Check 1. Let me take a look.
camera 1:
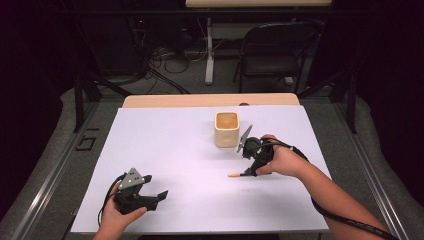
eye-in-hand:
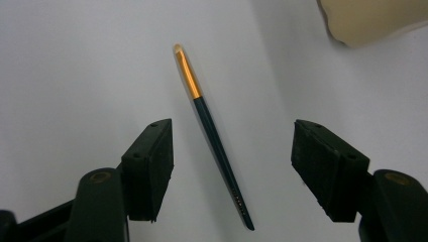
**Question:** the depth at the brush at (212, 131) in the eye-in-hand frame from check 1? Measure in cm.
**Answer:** 15.8

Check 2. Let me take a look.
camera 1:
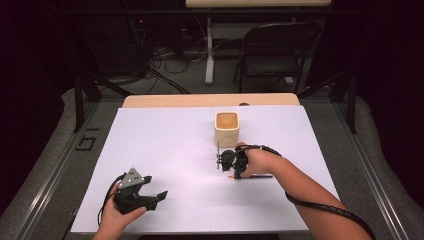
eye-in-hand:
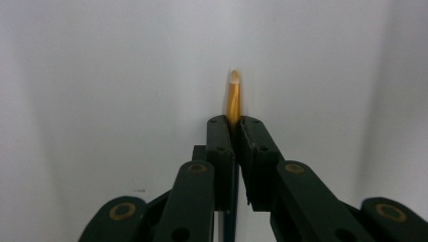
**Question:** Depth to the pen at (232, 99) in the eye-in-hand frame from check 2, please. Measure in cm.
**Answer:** 9.8

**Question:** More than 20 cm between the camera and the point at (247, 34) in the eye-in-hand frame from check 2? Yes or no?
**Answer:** No.

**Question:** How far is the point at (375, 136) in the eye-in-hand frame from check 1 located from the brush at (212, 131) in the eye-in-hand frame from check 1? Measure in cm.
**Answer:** 13.1

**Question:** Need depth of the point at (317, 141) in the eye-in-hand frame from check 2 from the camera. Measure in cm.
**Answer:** 10.5

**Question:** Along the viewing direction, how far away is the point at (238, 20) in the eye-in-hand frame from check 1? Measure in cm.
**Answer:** 16.2

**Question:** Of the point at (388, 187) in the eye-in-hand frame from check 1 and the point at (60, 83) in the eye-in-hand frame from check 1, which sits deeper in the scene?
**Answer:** point at (60, 83) in the eye-in-hand frame from check 1

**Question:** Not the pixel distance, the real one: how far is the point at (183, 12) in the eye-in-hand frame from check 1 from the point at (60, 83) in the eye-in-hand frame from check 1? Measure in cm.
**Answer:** 10.0

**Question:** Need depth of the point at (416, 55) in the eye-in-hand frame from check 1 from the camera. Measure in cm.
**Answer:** 17.6

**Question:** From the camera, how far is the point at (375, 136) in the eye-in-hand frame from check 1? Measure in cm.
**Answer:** 17.4

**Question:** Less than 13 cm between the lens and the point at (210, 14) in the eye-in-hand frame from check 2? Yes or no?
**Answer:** Yes.

